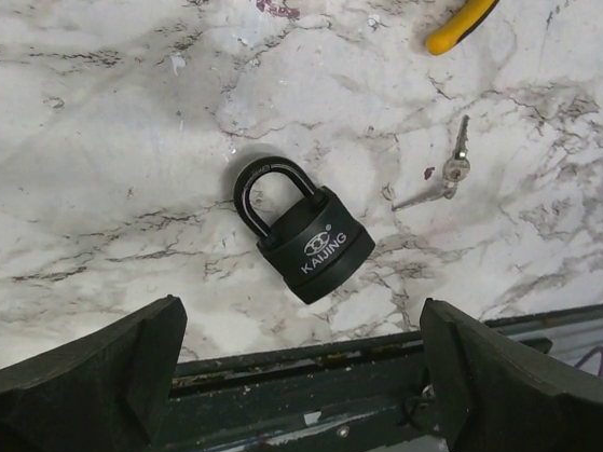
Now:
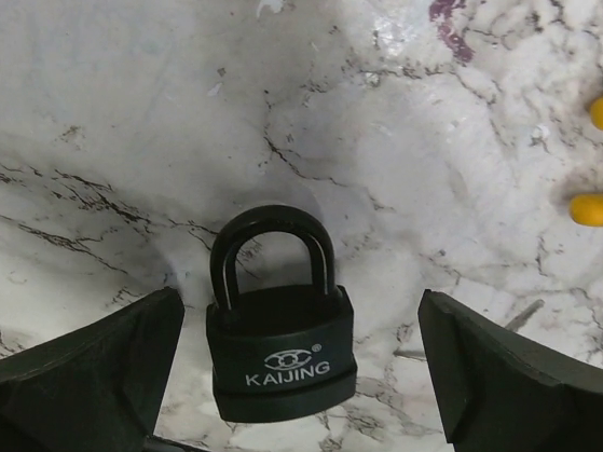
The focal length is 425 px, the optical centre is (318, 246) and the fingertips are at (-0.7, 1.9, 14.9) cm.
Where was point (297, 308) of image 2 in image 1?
[304, 212]
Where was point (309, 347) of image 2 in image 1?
[324, 229]
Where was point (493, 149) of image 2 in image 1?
[352, 49]
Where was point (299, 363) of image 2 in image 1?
[324, 242]
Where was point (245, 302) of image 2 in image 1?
[274, 228]
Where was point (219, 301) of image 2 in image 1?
[259, 234]
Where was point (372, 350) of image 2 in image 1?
[376, 216]
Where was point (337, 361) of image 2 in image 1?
[347, 229]
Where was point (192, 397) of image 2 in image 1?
[287, 310]
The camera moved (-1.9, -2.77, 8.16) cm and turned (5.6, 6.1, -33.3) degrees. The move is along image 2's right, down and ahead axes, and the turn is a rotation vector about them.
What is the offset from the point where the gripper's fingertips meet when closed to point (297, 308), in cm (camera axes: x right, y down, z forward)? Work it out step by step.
In image 1: (304, 212)
Lens distortion: small
With the camera's turn undone = (304, 212) rotated by (-5.6, -6.1, 33.3) degrees = (270, 236)
Disparity in y = 236 − 308 = -72 px
Pixels from centre = 236 − 246 = -10 px
Depth = (focal length × move down − pixels from centre × move ahead) ÷ disparity = (425 × (-2.77) − (-10) × 8.16) ÷ (-72) = (-1177.25 − (-81.6)) ÷ (-72) = -1095.65 ÷ (-72) = 15.2 cm
Right of the camera = (x − centre x) × depth ÷ focal length = (297 − 318) × 15.2 ÷ 425 = -0.8 cm
Down from the camera = (y − centre y) × depth ÷ focal length = (308 − 246) × 15.2 ÷ 425 = 2.2 cm
Offset = (right, down, depth) − fingertips = (-0.8, 2.2, 15.2) − (-0.7, 1.9, 14.9) = (-0.1, 0.3, 0.3) cm
Would the fingertips close on that exact spot? yes
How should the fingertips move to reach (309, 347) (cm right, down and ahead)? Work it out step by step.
In image 1: (324, 229)
Lens distortion: small
With the camera's turn undone = (324, 229) rotated by (-5.6, -6.1, 33.3) degrees = (278, 262)
Disparity in y = 262 − 347 = -85 px
Pixels from centre = 262 − 246 = 16 px
Depth = (focal length × move down − pixels from centre × move ahead) ÷ disparity = (425 × (-2.77) − 16 × 8.16) ÷ (-85) = (-1177.25 − 130.56) ÷ (-85) = -1307.81 ÷ (-85) = 15.4 cm
Right of the camera = (x − centre x) × depth ÷ focal length = (309 − 318) × 15.4 ÷ 425 = -0.3 cm
Down from the camera = (y − centre y) × depth ÷ focal length = (347 − 246) × 15.4 ÷ 425 = 3.7 cm
Offset = (right, down, depth) − fingertips = (-0.3, 3.7, 15.4) − (-0.7, 1.9, 14.9) = (0.4, 1.8, 0.5) cm
Would the fingertips close on that exact spot? maybe
